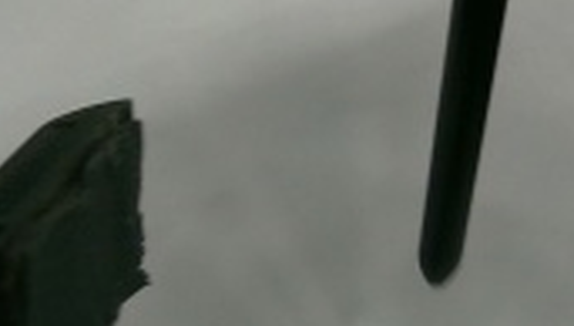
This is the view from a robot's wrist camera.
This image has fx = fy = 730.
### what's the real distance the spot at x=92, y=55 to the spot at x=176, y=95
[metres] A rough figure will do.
0.03 m

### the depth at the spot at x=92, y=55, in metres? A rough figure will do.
0.22 m

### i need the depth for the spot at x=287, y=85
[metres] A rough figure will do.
0.23 m

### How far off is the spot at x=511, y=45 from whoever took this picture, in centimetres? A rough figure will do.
27 cm

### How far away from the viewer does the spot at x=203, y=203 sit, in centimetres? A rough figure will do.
19 cm

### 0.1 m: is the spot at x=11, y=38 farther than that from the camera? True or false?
True

